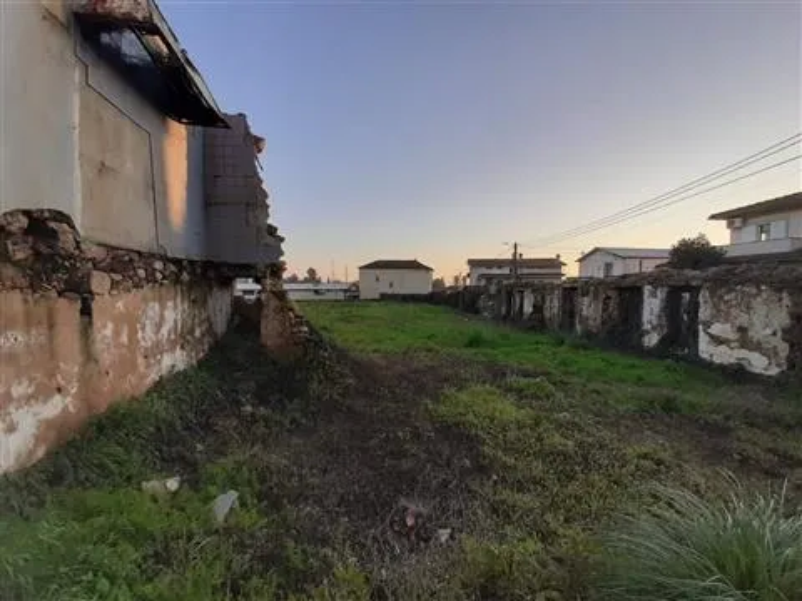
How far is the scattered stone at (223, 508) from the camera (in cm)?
376.0
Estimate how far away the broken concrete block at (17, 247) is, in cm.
335.9
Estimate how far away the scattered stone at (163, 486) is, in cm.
389.6
